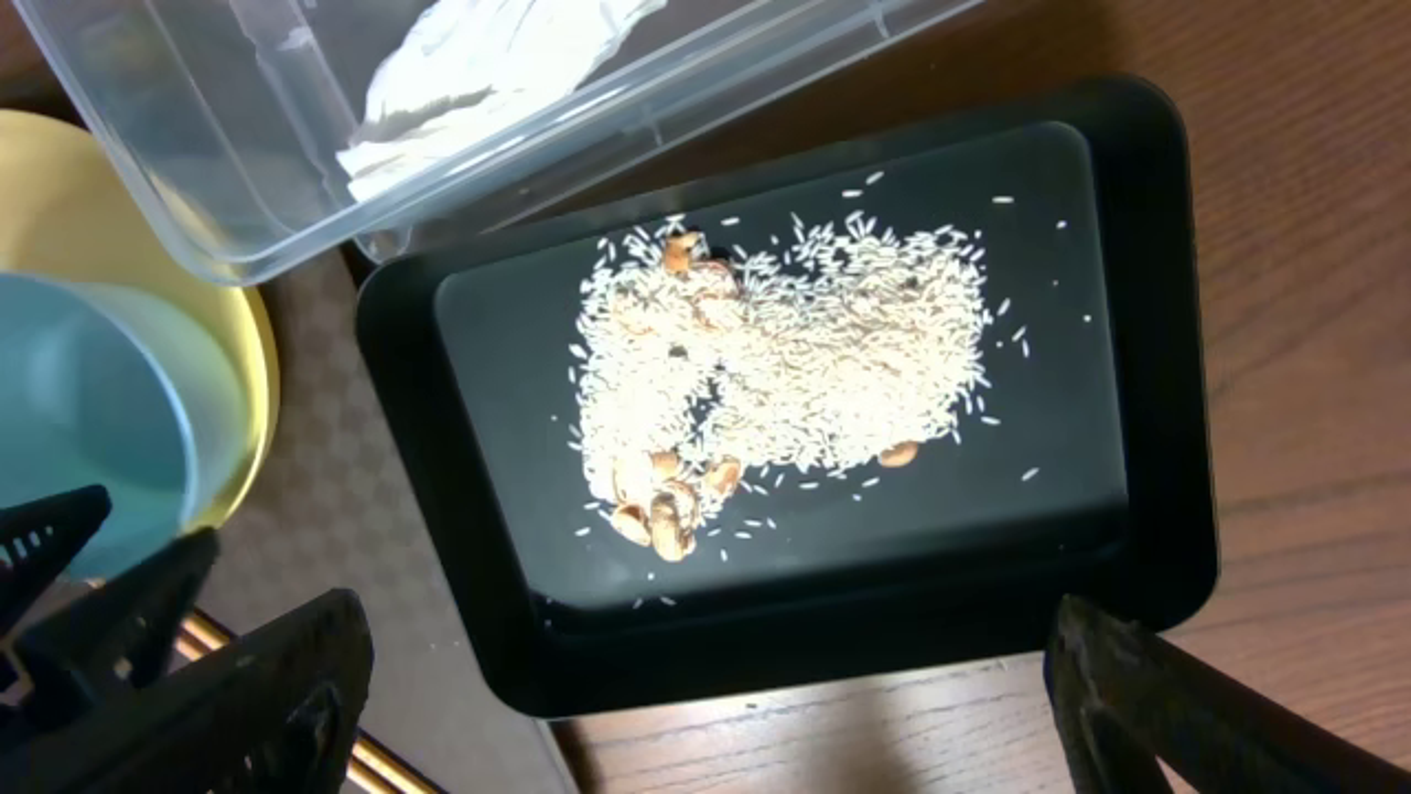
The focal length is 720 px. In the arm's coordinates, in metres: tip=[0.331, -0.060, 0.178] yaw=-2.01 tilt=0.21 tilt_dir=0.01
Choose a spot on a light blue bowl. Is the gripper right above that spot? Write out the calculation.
Light blue bowl: pixel (120, 384)
Where the gripper would land: (746, 371)
Gap right in the picture ≈ -0.269 m
Gap up in the picture ≈ -0.013 m
Picture right, in the arm's axes = (cos(yaw), sin(yaw)) = (cos(-2.01), sin(-2.01)) = (-0.425, -0.905)
Picture up, in the arm's axes = (-sin(yaw), cos(yaw)) = (0.905, -0.425)
Move = gap right × picture right + gap up × picture up = -0.269 × (-0.425, -0.905) + (-0.013) × (0.905, -0.425) = (0.103, 0.249) m
New position = tip + move = (0.331, -0.060) + (0.103, 0.249) = (0.434, 0.189) m
Length of the move = √(0.103² + 0.249²) = 0.269 m
Lined up (within 0.02 m)? 0.269 ≥ 0.02, so no
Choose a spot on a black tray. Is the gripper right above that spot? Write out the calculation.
Black tray: pixel (913, 576)
Where the gripper would land: (746, 371)
Gap right in the picture ≈ 0.070 m
Gap up in the picture ≈ -0.085 m
Picture right, in the arm's axes = (cos(yaw), sin(yaw)) = (cos(-2.01), sin(-2.01)) = (-0.425, -0.905)
Picture up, in the arm's axes = (-sin(yaw), cos(yaw)) = (0.905, -0.425)
Move = gap right × picture right + gap up × picture up = 0.070 × (-0.425, -0.905) + (-0.085) × (0.905, -0.425) = (-0.107, -0.027) m
New position = tip + move = (0.331, -0.060) + (-0.107, -0.027) = (0.224, -0.087) m
Length of the move = √((-0.107)² + (-0.027)²) = 0.110 m
Lined up (within 0.02 m)? 0.110 ≥ 0.02, so no
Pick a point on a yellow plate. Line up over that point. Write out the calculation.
Yellow plate: pixel (76, 234)
Where the gripper would land: (746, 371)
Gap right in the picture ≈ -0.273 m
Gap up in the picture ≈ 0.051 m
Picture right, in the arm's axes = (cos(yaw), sin(yaw)) = (cos(-2.01), sin(-2.01)) = (-0.425, -0.905)
Picture up, in the arm's axes = (-sin(yaw), cos(yaw)) = (0.905, -0.425)
Move = gap right × picture right + gap up × picture up = -0.273 × (-0.425, -0.905) + 0.051 × (0.905, -0.425) = (0.162, 0.225) m
New position = tip + move = (0.331, -0.060) + (0.162, 0.225) = (0.493, 0.165) m
Length of the move = √(0.162² + 0.225²) = 0.277 m
Lined up before moving (within 0.02 m)? 0.277 ≥ 0.02, so no
